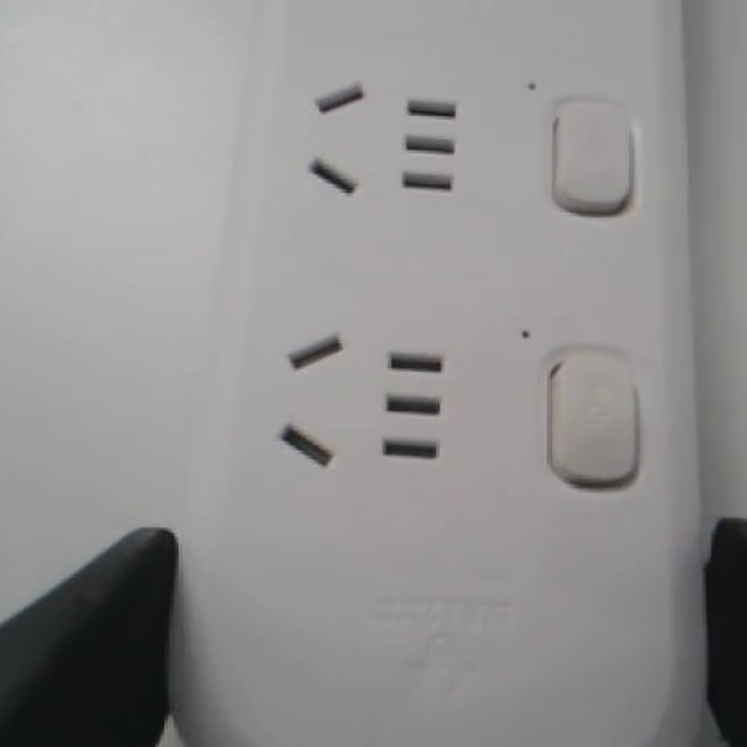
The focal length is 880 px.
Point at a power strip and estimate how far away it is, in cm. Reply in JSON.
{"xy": [442, 594], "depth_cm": 11.1}
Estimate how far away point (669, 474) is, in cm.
11.9
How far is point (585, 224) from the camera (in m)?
0.128
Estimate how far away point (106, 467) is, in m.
0.144
